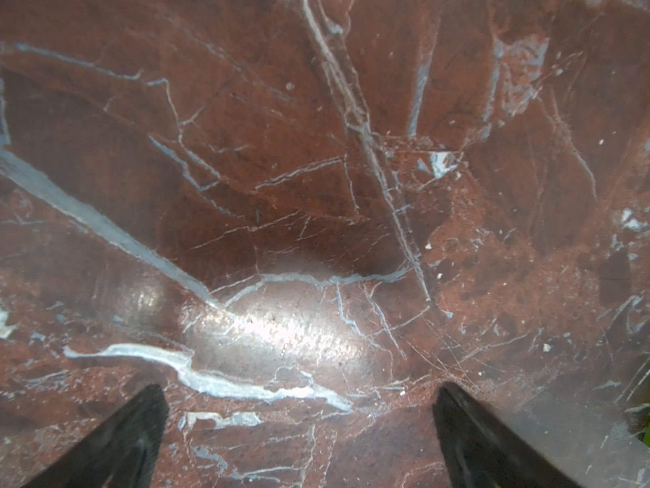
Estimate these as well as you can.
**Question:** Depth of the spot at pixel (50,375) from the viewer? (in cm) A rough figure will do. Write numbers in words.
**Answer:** Ten centimetres.

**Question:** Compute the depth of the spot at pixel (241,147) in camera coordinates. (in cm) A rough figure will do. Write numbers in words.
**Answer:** Nine centimetres.

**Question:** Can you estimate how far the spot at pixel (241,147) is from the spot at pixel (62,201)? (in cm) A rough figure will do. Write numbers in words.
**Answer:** Six centimetres.

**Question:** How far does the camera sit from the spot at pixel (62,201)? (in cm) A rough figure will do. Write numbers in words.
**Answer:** Eight centimetres.

